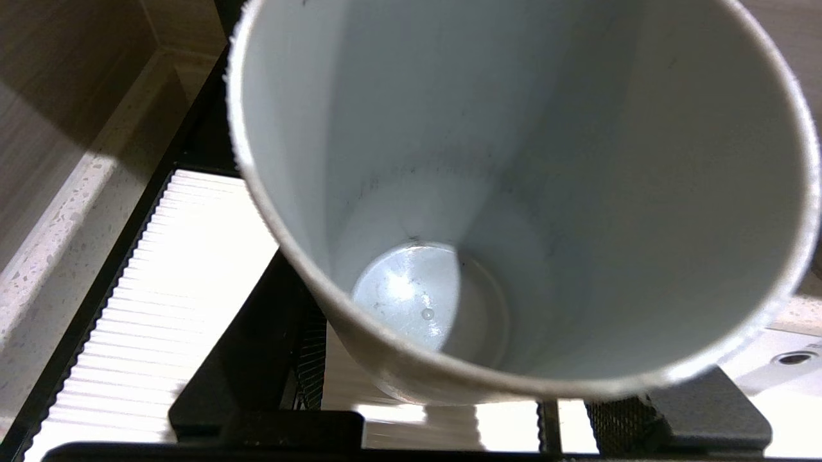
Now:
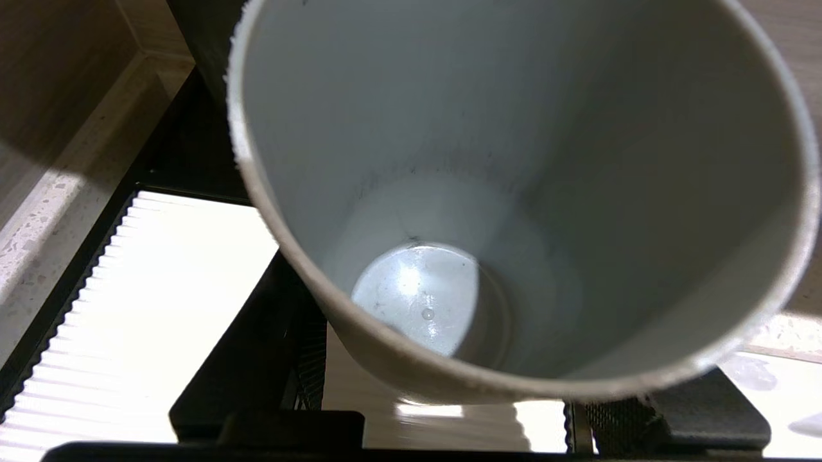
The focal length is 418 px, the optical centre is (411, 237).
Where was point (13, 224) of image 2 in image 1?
[60, 198]
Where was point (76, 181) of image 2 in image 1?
[110, 162]
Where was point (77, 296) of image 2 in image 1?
[131, 255]
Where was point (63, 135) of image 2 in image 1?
[98, 121]
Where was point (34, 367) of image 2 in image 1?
[104, 310]
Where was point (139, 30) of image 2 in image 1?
[160, 29]
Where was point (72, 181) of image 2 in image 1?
[108, 162]
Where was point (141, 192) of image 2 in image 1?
[178, 171]
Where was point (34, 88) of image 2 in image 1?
[78, 79]
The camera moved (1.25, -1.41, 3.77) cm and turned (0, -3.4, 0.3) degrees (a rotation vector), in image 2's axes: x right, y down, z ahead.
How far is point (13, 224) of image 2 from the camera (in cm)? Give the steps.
Match in image 1: (60, 198)
Lens distortion: small
Corrected for the turn = (60, 198) rotated by (0, 3.4, -0.3) degrees = (100, 201)
Shift in x = 100 - 13 = 87 px
Pixels from centre = 100 - 411 = -311 px
Depth = (focal length * move right - pixels from centre * move ahead) / shift = (418 * 1.25 - (-311) * 3.77) / 87 = (522.5 - (-1172.47)) / 87 = 1694.97 / 87 = 19.5 cm
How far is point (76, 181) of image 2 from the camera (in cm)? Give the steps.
Match in image 1: (110, 162)
Lens distortion: small
Corrected for the turn = (110, 162) rotated by (0, 3.4, -0.3) degrees = (146, 166)
Shift in x = 146 - 76 = 70 px
Pixels from centre = 146 - 411 = -265 px
Depth = (focal length * move right - pixels from centre * move ahead) / shift = (418 * 1.25 - (-265) * 3.77) / 70 = (522.5 - (-999.05)) / 70 = 1521.55 / 70 = 21.7 cm
